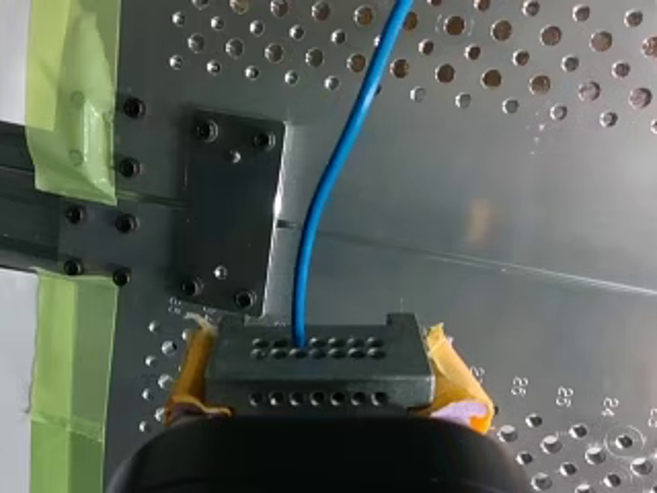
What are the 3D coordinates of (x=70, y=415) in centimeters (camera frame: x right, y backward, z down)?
(-15.2, -35.8, 10.0)

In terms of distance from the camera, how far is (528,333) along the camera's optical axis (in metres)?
0.289

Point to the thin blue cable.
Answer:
(321, 206)

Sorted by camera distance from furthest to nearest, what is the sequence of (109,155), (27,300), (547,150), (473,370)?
(27,300) → (109,155) → (473,370) → (547,150)

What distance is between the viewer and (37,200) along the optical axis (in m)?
0.346

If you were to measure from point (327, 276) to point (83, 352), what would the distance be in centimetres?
15.3

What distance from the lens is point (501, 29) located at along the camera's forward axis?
0.269 m

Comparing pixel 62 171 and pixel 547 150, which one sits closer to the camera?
pixel 547 150

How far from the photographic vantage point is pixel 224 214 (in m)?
0.311

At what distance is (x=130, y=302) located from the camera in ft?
1.102

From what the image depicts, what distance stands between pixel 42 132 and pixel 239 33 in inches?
4.70

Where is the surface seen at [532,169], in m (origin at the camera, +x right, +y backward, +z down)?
(0.089, -0.276, -0.034)

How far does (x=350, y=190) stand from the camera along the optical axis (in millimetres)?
297

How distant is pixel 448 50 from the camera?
0.904 ft

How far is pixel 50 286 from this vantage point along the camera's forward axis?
34.6 cm

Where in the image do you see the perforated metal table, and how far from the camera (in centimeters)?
[588, 224], 27.5 centimeters

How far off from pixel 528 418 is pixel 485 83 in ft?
0.512

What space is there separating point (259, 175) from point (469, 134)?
100 mm

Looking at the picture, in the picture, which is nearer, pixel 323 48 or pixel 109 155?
pixel 323 48
